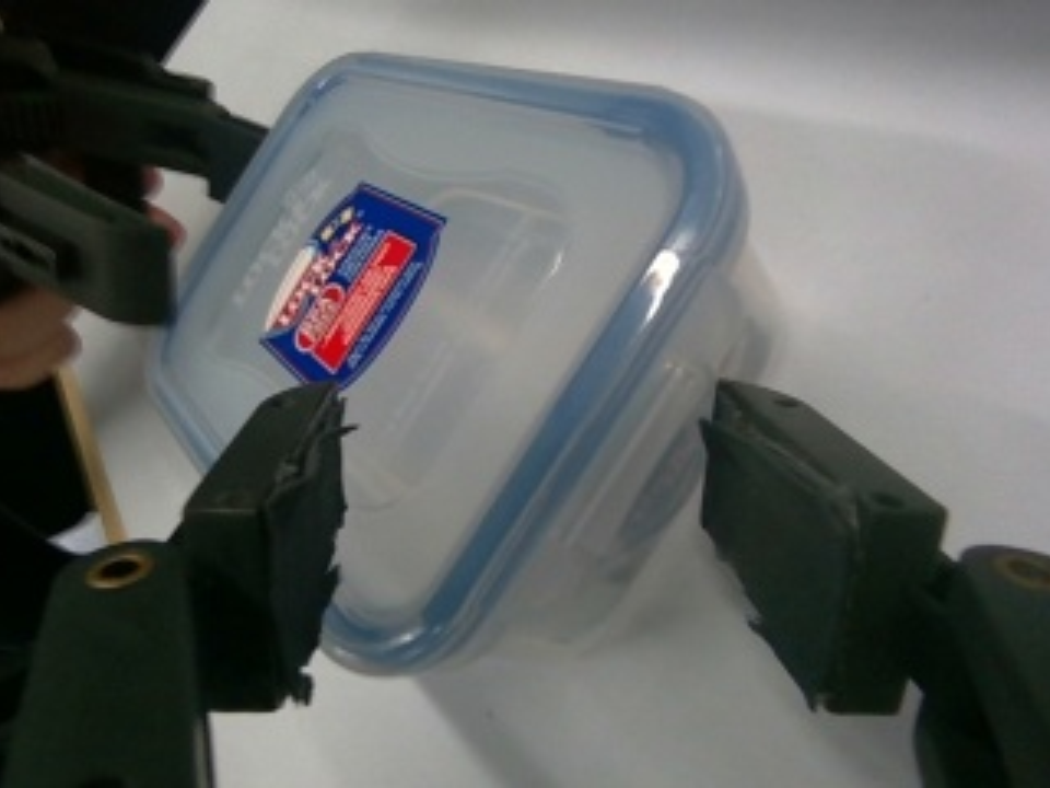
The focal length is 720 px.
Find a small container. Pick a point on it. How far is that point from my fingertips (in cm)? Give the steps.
Where the fingertips would meet: at (521, 435), depth ≈ 11.2 cm
Small container: at (467, 254), depth ≈ 12.2 cm
Forward = object depth - fingertip depth = 12.2 - 11.2 = 1.0 cm
Right of the fingertips ≈ -0.8 cm
Down from the fingertips ≈ -3.0 cm
Distance = √(forward² + right² + down²) = √(1.0² + (-0.8)² + (-3.0)²) = 3.3 cm
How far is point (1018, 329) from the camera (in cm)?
10.8
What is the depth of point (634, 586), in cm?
13.1
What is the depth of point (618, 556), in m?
0.134
